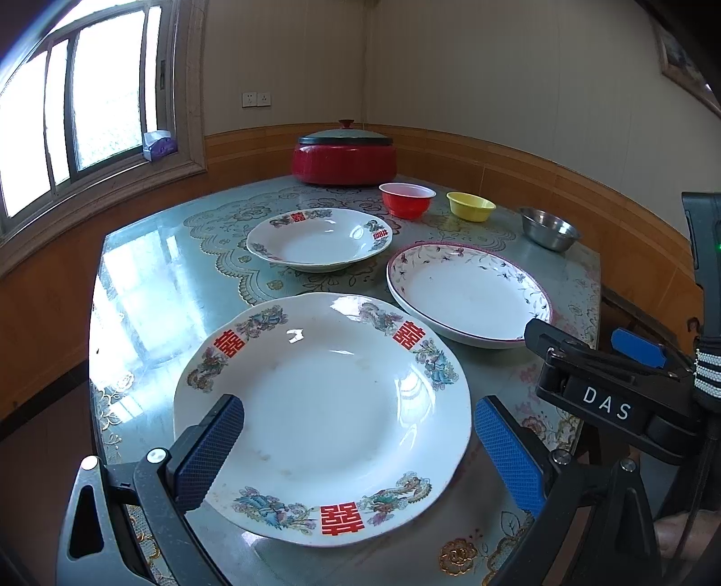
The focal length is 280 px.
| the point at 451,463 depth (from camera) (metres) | 0.135 |
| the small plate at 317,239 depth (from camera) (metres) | 0.411 |
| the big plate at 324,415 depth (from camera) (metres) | 0.191 |
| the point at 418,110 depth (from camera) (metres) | 1.332 |
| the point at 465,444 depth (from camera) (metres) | 0.142 |
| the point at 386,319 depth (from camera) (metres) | 0.235 |
